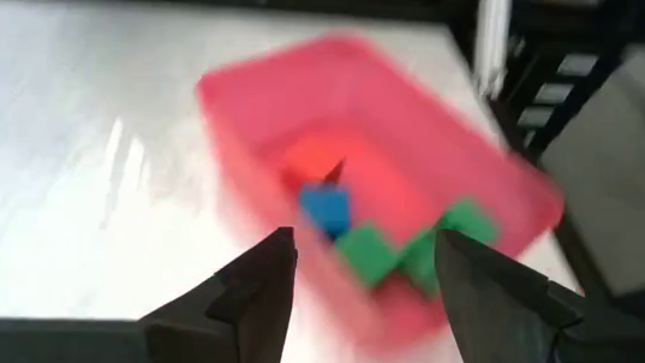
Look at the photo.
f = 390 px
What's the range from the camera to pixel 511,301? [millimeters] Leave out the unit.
68
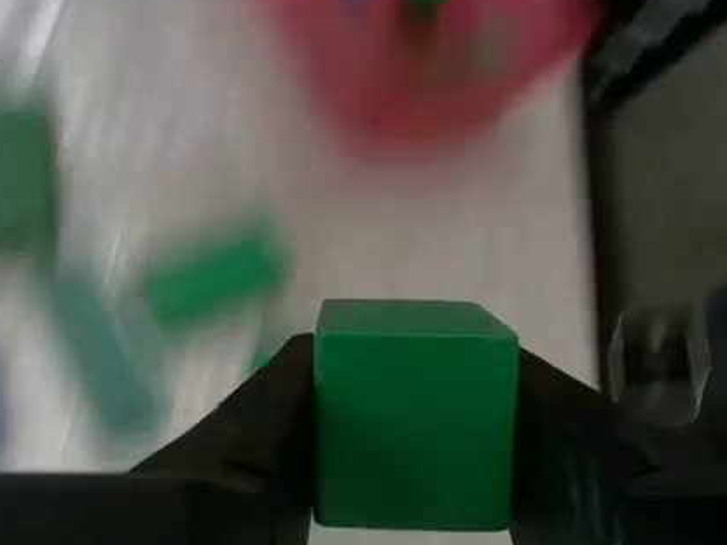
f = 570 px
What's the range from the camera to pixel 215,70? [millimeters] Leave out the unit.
266
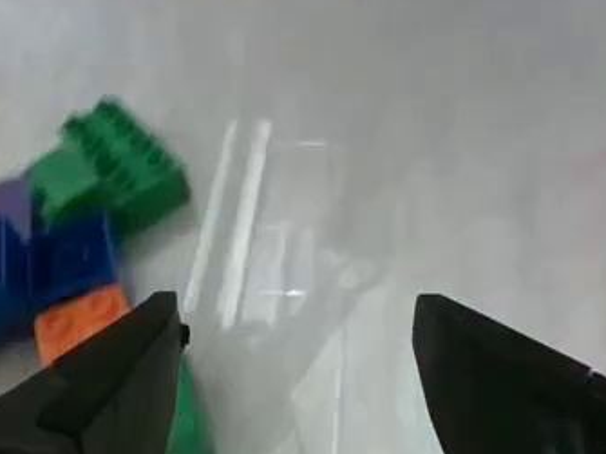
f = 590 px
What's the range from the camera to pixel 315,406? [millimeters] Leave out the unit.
190
